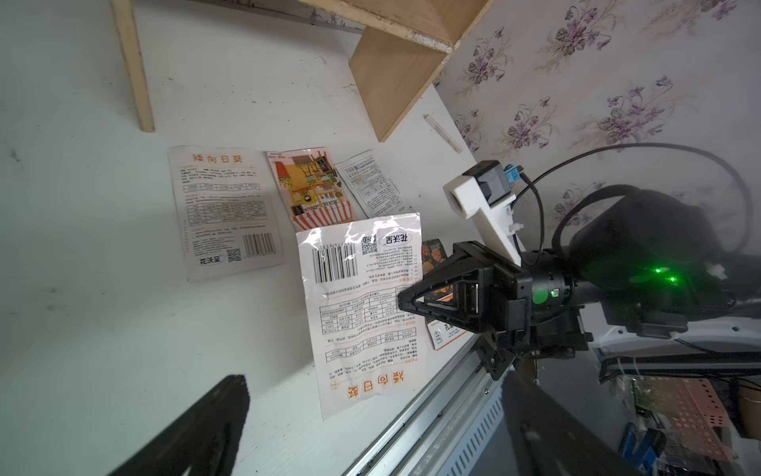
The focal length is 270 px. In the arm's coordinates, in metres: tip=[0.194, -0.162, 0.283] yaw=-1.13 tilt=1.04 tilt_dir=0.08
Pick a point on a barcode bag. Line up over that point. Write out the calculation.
Barcode bag: at (360, 258)
Where the gripper would land: (253, 383)
Error right in the picture ≈ 0.041 m
Error up in the picture ≈ 0.088 m
Picture right, in the arm's axes = (cos(yaw), sin(yaw)) = (cos(-1.13), sin(-1.13)) = (0.427, -0.904)
Picture up, in the arm's axes = (-sin(yaw), cos(yaw)) = (0.904, 0.427)
Move = error right * picture right + error up * picture up = 0.041 * (0.427, -0.904) + 0.088 * (0.904, 0.427) = (0.097, 0.001) m
New position = tip + move = (0.194, -0.162) + (0.097, 0.001) = (0.291, -0.161) m
Length of the move = sqrt(0.097^2 + 0.001^2) = 0.097 m
Lined up to begin with (within 0.02 m)? 0.097 >= 0.02, so no
